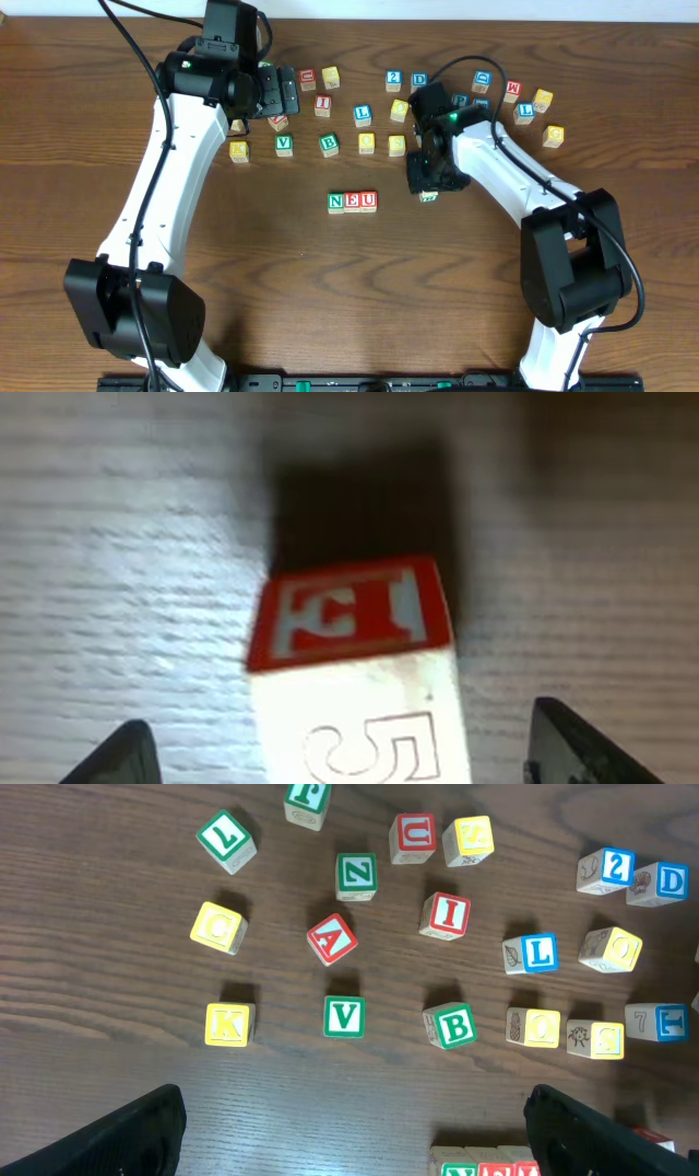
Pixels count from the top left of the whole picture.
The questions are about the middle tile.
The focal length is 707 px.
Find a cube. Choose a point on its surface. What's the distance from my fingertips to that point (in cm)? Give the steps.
Where the fingertips would meet: pixel (323, 774), depth: about 9.5 cm
Cube: pixel (358, 698), depth: about 9.7 cm
Forward = object depth - fingertip depth = 9.7 - 9.5 = 0.2 cm
Right of the fingertips: about 0.5 cm
Down from the fingertips: about -1.0 cm
Distance = sqrt(forward^2 + right^2 + down^2) = sqrt(0.2^2 + 0.5^2 + (-1.0)^2) = 1.1 cm
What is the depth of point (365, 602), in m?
0.11
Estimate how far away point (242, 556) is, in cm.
12.5
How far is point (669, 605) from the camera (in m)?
0.13
